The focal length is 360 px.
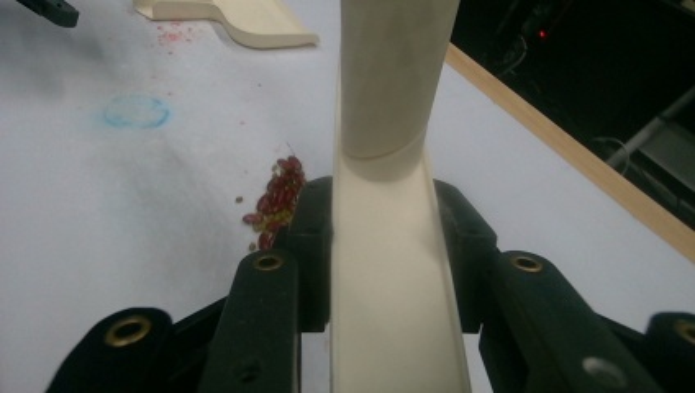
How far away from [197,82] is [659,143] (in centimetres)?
164.0

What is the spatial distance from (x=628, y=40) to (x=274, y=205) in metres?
1.716

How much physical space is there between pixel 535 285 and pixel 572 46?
1.942 m

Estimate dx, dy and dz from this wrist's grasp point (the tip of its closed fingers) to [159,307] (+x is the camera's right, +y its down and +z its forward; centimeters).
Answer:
(-11.6, 5.7, 9.1)

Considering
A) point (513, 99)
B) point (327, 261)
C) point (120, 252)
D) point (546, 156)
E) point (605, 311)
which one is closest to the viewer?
point (327, 261)

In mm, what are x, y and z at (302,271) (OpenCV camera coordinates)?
(-10, 17, 81)

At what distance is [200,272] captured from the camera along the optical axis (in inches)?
8.74

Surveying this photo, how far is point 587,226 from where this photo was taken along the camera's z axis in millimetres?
339

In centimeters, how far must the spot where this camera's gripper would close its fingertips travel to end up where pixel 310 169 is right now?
19.5

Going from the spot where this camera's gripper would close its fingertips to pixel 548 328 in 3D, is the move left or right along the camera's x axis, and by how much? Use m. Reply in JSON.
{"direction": "right", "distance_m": 0.022}

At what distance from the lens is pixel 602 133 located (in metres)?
1.498

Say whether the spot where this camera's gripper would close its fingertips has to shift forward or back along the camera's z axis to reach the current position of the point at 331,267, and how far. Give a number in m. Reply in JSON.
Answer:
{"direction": "back", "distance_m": 0.029}

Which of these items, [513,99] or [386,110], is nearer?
[386,110]

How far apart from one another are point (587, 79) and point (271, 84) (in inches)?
65.90

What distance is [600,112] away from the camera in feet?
4.909

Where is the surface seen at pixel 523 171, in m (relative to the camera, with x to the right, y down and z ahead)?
(0.185, -0.026, 0.373)

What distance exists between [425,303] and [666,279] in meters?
0.365

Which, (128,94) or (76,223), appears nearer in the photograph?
(76,223)

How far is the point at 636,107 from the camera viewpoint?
4.487 ft

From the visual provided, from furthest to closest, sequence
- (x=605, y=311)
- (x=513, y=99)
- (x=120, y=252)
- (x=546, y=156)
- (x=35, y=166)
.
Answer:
(x=513, y=99)
(x=546, y=156)
(x=605, y=311)
(x=35, y=166)
(x=120, y=252)

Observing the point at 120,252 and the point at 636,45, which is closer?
the point at 120,252

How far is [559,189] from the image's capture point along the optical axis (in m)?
0.366

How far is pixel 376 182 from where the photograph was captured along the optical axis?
0.098 meters

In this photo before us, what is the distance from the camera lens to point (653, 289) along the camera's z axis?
307 millimetres

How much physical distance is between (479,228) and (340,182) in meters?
0.038

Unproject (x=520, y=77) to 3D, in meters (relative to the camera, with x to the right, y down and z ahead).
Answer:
(0.901, -0.616, 1.842)

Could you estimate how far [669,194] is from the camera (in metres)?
1.350
